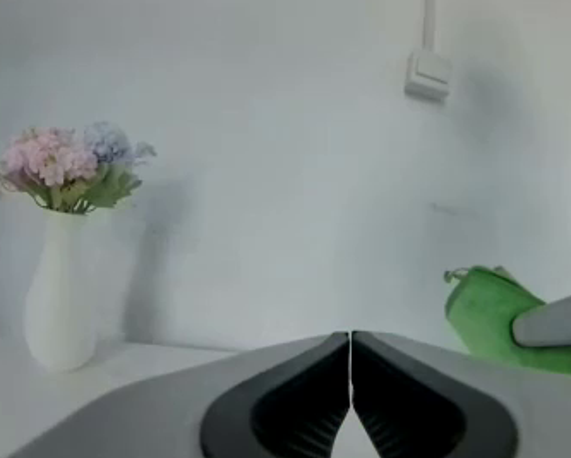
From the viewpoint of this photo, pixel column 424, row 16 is 425 millimetres away.
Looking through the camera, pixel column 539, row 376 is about 50 millimetres away.
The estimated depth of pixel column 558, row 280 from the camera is 395 millimetres.
